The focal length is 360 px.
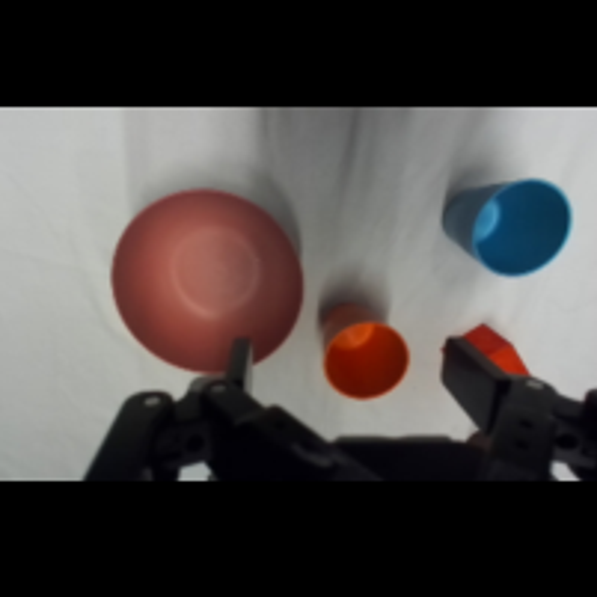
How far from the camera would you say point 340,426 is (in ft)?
1.46

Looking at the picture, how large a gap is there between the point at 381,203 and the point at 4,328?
430mm

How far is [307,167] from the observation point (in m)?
0.35

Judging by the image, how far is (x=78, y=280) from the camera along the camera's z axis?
374 millimetres

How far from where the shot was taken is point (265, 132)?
1.113ft

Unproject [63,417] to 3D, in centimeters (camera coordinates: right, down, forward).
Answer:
(-28.4, 14.4, 42.5)

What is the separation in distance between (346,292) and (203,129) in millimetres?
216

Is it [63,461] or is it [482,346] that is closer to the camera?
[482,346]

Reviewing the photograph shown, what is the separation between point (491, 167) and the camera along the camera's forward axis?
36.0 cm

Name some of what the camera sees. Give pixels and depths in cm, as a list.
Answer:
- pink bowl (209,277): 37.7 cm
- blue cup (509,227): 35.8 cm

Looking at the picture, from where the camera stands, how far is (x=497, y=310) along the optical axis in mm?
407

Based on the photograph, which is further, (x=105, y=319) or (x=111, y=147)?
(x=105, y=319)

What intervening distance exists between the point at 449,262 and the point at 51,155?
412 mm

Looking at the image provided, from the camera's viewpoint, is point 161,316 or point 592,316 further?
point 592,316

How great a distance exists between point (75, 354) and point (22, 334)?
61 mm

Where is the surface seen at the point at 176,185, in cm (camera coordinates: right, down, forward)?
(-12.0, -11.2, 35.0)

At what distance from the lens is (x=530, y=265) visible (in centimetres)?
32.0

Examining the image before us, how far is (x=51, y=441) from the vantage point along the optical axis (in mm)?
435
